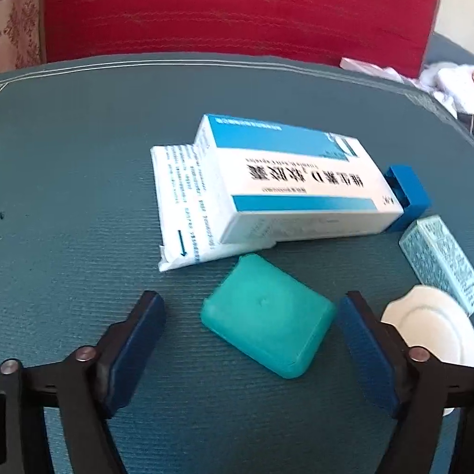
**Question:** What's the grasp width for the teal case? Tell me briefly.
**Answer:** Somewhere near 4.8 cm.

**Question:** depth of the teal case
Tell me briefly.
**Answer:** The camera is 11.3 cm from the teal case.

